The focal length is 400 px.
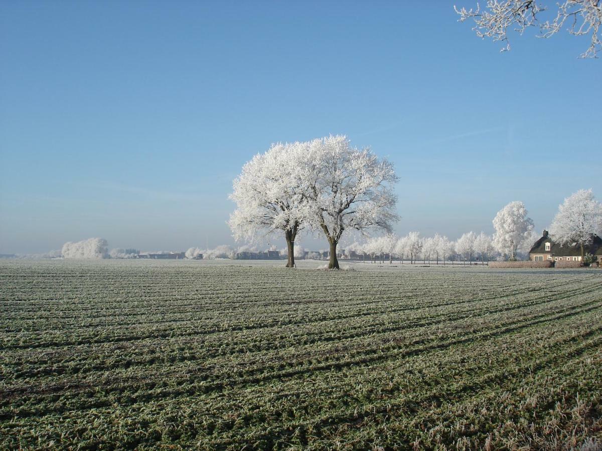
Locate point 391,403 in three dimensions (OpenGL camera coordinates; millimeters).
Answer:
(1124, -2214, -5012)

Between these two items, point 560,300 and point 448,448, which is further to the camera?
point 560,300

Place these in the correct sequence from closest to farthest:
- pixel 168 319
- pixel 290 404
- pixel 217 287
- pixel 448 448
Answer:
1. pixel 448 448
2. pixel 290 404
3. pixel 168 319
4. pixel 217 287

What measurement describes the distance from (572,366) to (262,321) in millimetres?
6670

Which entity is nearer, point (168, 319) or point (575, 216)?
point (168, 319)

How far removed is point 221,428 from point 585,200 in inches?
3039

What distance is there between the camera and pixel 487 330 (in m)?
9.73

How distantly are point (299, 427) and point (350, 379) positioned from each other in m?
1.68

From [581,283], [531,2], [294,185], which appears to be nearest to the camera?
[531,2]

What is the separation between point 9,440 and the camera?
4.09m

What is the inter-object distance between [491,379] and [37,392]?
20.7 ft

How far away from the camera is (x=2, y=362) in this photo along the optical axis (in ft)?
21.5

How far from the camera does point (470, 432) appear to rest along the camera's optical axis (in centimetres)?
436

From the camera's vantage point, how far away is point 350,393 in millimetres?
5332

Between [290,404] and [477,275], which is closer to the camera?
[290,404]

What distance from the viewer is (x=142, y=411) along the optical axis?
15.6ft

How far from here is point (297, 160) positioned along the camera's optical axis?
3956cm

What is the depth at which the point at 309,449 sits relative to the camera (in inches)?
156

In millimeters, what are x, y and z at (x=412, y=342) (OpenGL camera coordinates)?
(2301, -2404, -8320)

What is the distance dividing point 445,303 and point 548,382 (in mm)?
9167

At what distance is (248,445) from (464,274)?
39.0 m

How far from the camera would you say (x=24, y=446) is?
3.97 meters

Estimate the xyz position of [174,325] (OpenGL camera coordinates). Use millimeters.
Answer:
(-3067, -2436, -9773)
